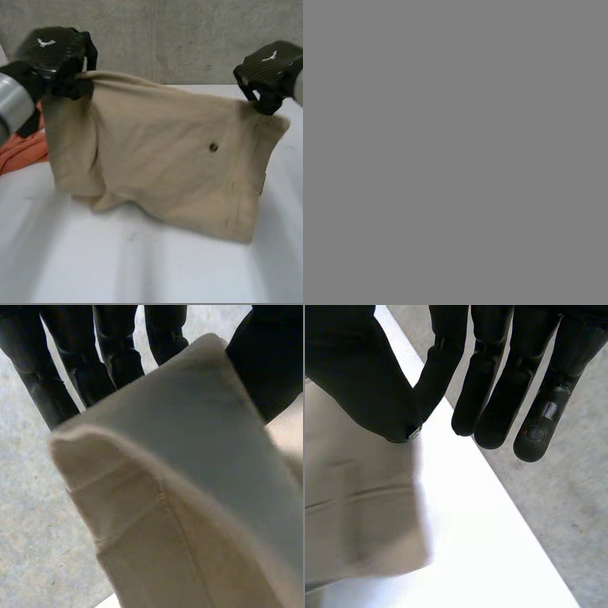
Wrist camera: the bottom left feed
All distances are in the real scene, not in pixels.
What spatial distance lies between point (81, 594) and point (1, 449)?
359 millimetres

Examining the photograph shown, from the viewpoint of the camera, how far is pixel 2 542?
561 mm

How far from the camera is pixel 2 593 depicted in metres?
0.553

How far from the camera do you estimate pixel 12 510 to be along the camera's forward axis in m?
0.574

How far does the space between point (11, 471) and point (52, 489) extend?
90 mm

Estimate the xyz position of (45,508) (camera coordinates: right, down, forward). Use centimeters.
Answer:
(-22.9, 11.1, 60.1)

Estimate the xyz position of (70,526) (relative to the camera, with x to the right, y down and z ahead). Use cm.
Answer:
(-18.1, 15.6, 61.9)

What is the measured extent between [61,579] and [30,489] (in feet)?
0.675

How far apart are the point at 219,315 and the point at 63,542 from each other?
2.562 feet

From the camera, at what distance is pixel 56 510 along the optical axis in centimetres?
61.0

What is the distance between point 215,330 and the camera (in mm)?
844

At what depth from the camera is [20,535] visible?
22.67 inches

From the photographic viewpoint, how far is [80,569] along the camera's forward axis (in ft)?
2.034

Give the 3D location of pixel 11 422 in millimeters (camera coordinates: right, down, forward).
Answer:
(-294, -71, 587)

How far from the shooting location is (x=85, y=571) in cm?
62.4

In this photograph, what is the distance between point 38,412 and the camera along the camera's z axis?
24.07 inches
